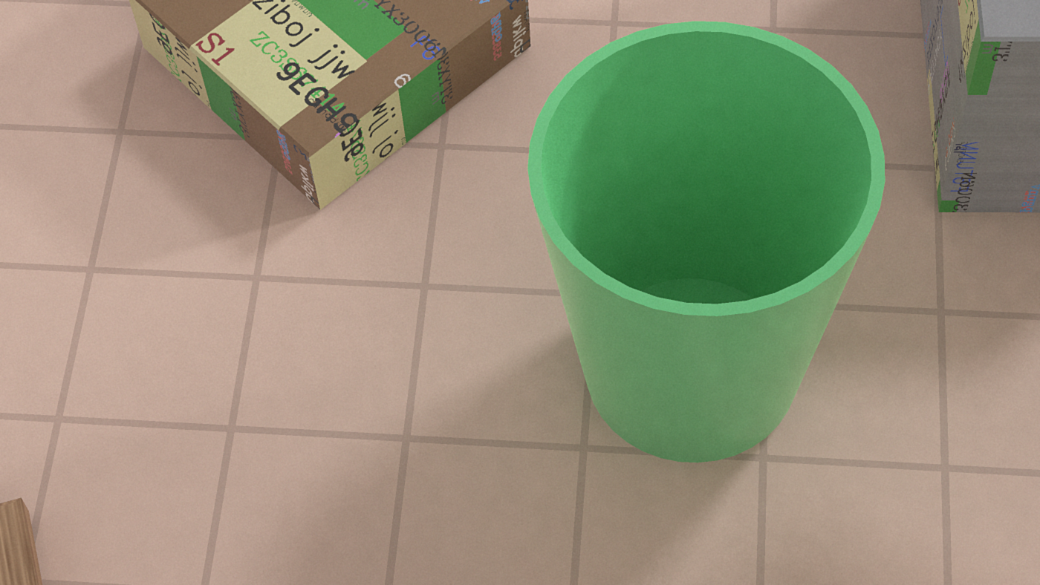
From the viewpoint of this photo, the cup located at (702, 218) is 0.537 meters away.
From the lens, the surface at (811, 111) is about 0.488 meters away.
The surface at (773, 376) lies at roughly 0.489 meters from the camera.
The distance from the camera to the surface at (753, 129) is 0.506 meters.
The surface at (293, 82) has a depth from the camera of 0.566 meters.
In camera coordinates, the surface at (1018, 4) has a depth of 0.508 meters.
